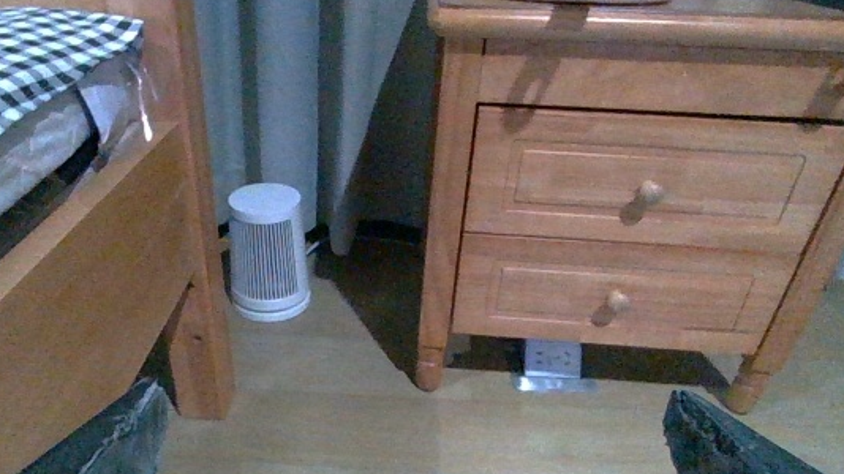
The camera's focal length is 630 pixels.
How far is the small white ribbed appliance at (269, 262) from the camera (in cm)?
96.1
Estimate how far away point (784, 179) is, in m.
0.658
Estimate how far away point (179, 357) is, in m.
0.750
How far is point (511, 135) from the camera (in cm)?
67.0
